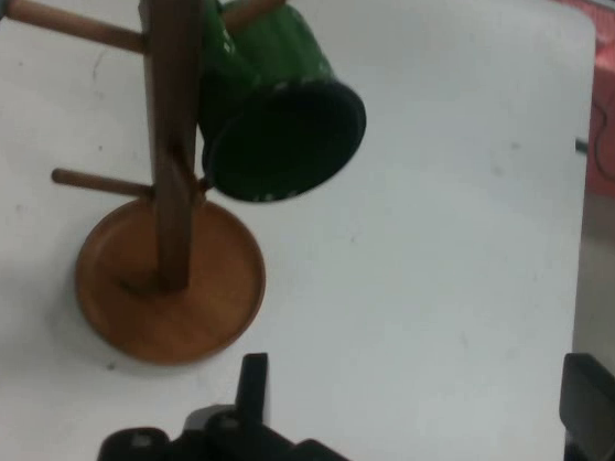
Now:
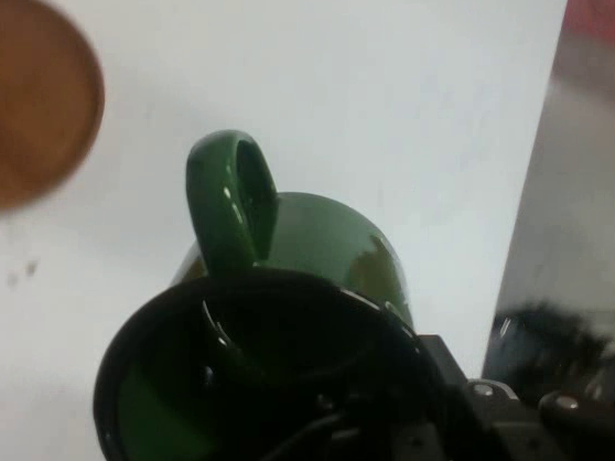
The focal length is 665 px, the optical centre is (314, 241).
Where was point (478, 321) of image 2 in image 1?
[554, 436]
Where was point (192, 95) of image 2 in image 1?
[319, 270]
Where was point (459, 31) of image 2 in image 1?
[507, 213]
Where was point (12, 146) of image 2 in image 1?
[202, 313]
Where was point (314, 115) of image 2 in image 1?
[408, 279]
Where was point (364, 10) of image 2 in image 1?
[435, 202]
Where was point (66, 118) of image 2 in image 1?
[237, 291]
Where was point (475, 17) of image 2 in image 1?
[518, 202]
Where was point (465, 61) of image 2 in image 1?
[515, 234]
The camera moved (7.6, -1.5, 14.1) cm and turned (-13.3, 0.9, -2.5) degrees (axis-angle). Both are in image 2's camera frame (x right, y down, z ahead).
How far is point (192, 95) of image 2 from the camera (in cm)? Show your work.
Match in image 1: (319, 270)
Lens distortion: small
Without the rotation = (319, 270) rotated by (13.3, -0.9, 2.5) degrees = (311, 114)
Parallax in x = 311 - 192 = 119 px
Pixels from centre = 311 - 314 = -3 px
Depth = (focal length × move right - pixels from centre × move ahead) / parallax = (665 × 7.6 - (-3) × 14.1) / 119 = (5054 - (-42.3)) / 119 = 5096.3 / 119 = 42.8 cm
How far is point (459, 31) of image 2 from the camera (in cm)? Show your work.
Match in image 1: (507, 213)
Lens distortion: small
Without the rotation = (507, 213) rotated by (13.3, -0.9, 2.5) degrees = (507, 63)
Parallax in x = 507 - 459 = 48 px
Pixels from centre = 507 - 314 = 193 px
Depth = (focal length × move right - pixels from centre × move ahead) / parallax = (665 × 7.6 - 193 × 14.1) / 48 = (5054 - 2721.3) / 48 = 2332.7 / 48 = 48.6 cm
